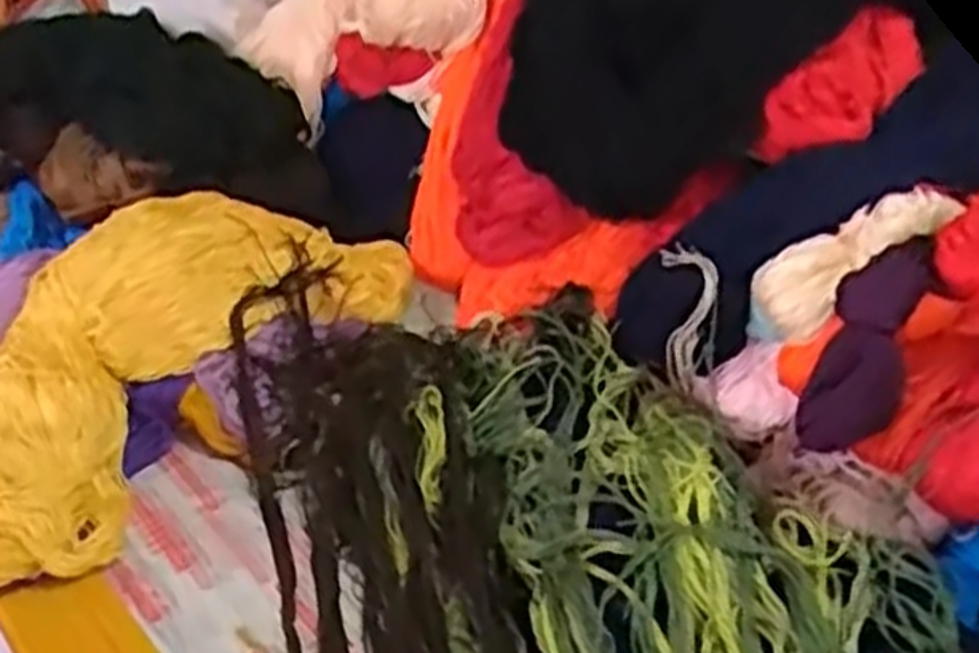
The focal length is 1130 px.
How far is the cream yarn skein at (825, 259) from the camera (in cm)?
58.6
